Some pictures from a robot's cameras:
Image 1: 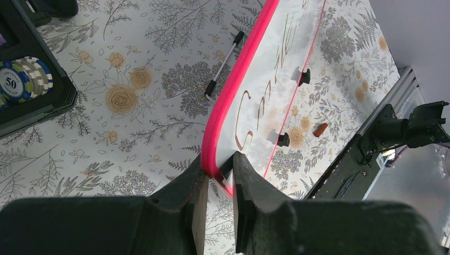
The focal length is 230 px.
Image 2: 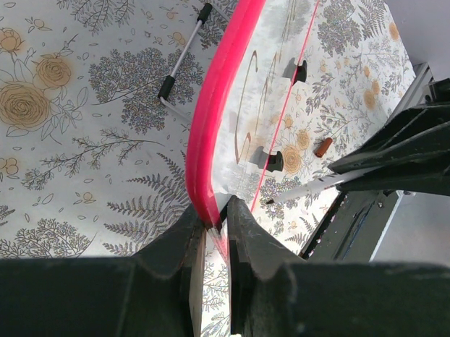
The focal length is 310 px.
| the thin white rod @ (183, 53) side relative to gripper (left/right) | Left |
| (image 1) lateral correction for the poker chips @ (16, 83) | Left |
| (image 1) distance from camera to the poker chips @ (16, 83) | 21.5 centimetres |
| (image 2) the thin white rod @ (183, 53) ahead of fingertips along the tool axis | 24.4 centimetres |
